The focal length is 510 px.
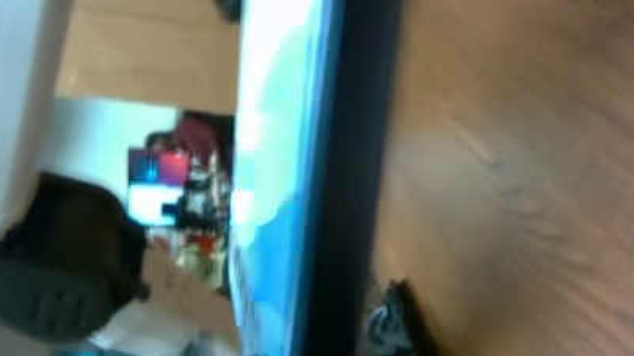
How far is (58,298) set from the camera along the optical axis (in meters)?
0.275

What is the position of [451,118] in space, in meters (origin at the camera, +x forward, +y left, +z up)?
(0.542, -0.138, 0.062)

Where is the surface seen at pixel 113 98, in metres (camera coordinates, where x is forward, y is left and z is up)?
(0.861, 0.354, 0.139)

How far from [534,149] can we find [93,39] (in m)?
0.699

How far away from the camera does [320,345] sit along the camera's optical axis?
66 mm

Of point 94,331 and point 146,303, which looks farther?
point 146,303

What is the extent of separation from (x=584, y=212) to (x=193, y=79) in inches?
25.84

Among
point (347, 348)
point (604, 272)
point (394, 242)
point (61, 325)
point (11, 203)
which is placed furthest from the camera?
point (394, 242)

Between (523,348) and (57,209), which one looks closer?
(57,209)

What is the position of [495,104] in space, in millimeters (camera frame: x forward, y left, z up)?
(471, -159, 66)

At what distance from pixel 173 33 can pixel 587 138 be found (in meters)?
0.650

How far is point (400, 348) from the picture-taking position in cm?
54.7

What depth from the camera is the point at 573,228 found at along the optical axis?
1.228ft

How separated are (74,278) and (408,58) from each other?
49.3cm

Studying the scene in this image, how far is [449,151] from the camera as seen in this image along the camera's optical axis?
540 mm

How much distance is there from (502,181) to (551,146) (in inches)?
2.39

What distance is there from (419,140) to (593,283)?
11.10 inches

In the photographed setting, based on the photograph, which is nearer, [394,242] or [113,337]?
[113,337]

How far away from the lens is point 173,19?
2.645 feet

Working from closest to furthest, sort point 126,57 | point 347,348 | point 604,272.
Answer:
point 347,348, point 604,272, point 126,57

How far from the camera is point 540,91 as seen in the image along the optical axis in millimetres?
417

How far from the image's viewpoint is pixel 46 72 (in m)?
0.238

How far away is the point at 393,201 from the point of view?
65.9 cm
